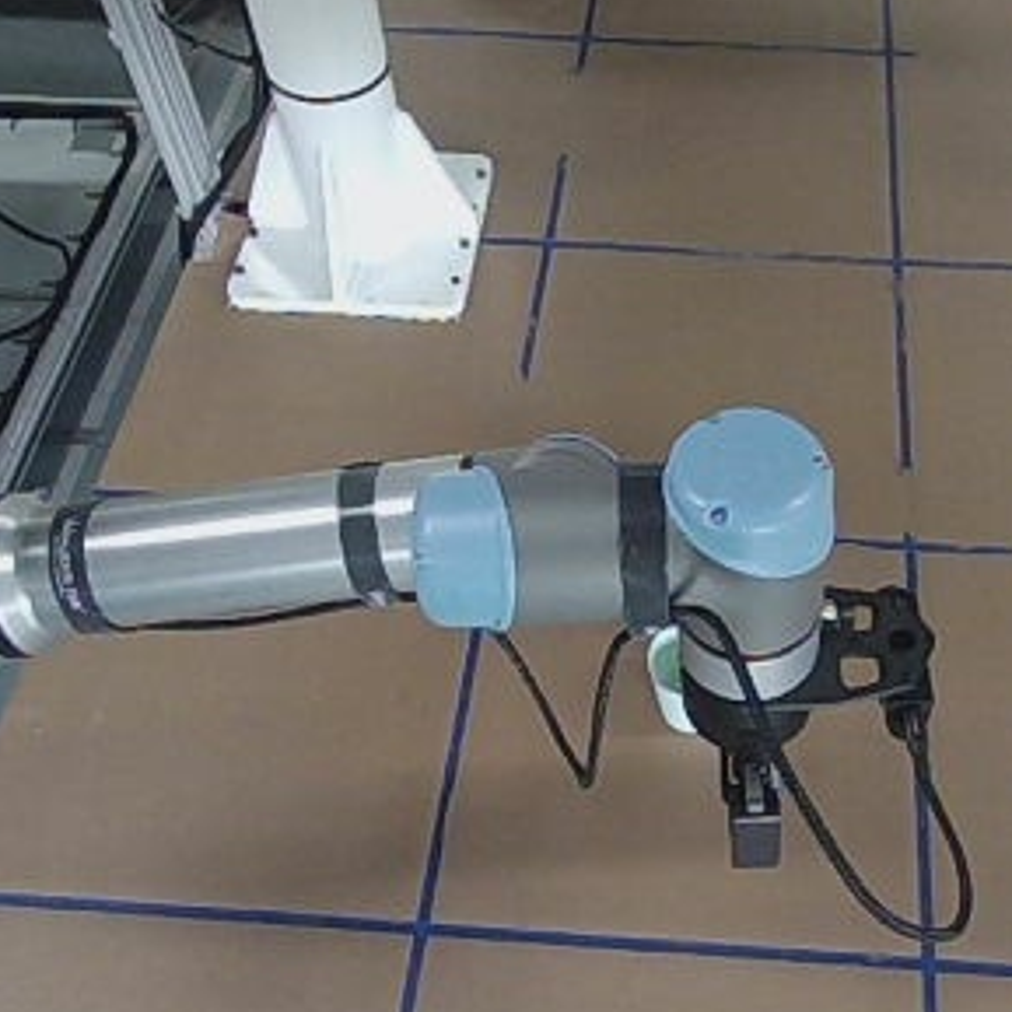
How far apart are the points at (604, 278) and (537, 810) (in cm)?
64.3
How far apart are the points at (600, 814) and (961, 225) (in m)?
0.84
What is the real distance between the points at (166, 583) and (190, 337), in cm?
75.8
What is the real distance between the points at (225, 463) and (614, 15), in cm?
85.8
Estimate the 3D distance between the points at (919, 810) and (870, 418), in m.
0.44
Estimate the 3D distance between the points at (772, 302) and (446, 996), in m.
0.81
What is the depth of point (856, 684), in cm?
68.1
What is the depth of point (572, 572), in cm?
58.4
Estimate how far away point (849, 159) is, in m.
1.57
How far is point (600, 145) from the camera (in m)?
1.58
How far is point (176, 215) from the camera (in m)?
1.47
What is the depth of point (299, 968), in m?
1.00
